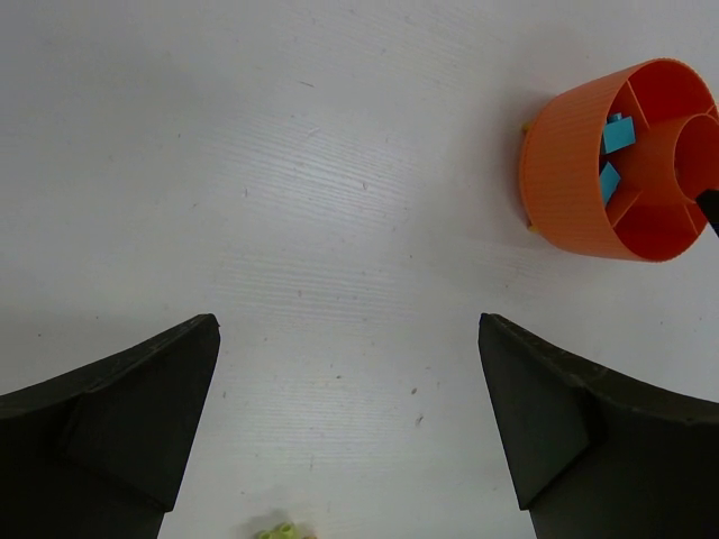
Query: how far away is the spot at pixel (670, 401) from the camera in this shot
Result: About 72 millimetres.
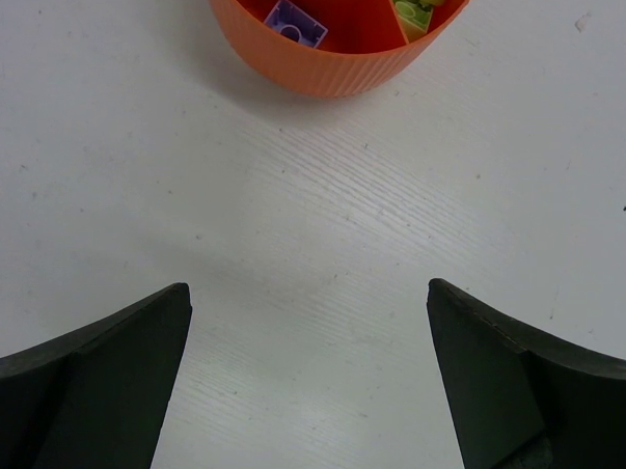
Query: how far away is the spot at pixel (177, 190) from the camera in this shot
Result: About 271 millimetres.
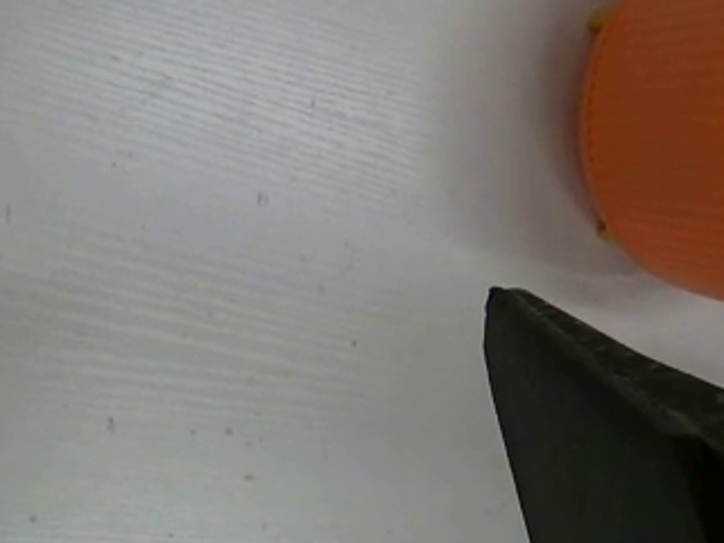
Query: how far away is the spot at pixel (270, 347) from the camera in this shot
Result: About 324 millimetres.
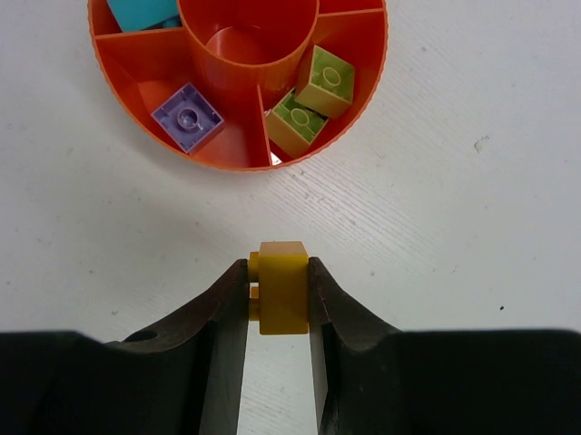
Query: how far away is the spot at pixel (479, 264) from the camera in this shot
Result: About 313 millimetres.
